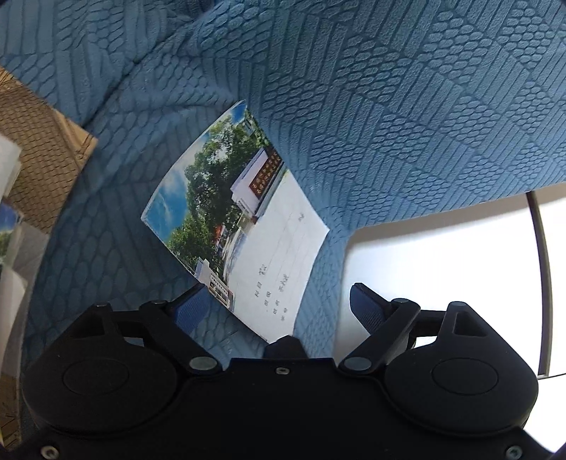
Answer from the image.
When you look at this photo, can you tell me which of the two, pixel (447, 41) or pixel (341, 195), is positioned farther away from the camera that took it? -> pixel (341, 195)
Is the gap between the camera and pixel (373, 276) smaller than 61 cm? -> yep
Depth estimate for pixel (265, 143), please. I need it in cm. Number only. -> 26
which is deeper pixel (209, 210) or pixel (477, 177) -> pixel (477, 177)
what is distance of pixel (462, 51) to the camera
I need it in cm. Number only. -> 15
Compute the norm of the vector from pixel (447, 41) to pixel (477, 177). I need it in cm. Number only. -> 19
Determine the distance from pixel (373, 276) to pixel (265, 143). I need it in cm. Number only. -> 33
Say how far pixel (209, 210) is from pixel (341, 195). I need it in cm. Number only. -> 22
